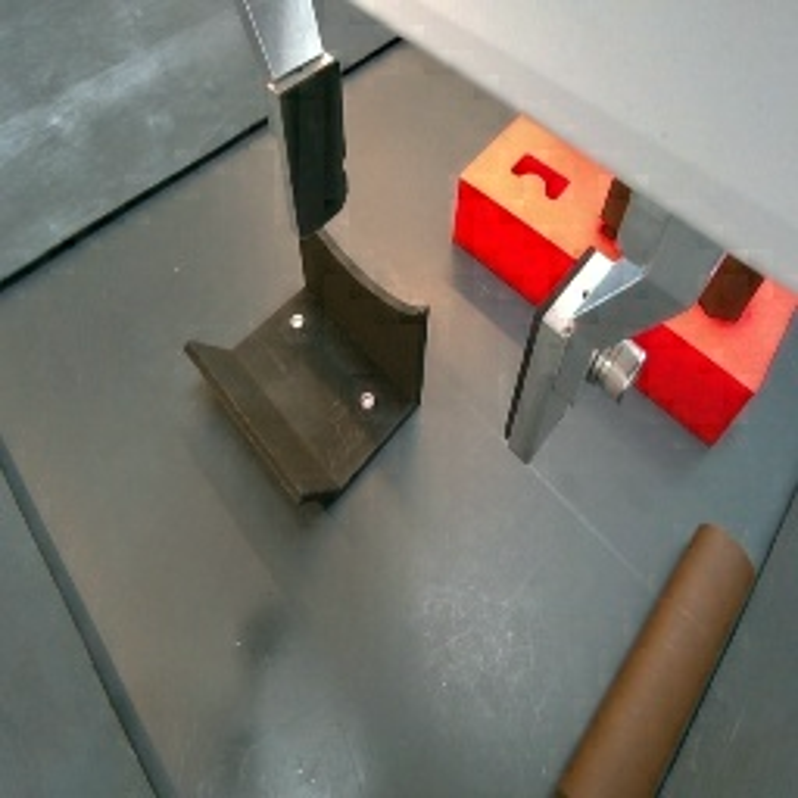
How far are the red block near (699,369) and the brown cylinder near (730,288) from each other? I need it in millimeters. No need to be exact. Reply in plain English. About 42 mm.
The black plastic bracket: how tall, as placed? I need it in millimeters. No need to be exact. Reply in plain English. It's 61 mm tall.
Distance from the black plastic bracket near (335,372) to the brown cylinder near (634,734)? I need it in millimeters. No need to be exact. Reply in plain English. About 240 mm.
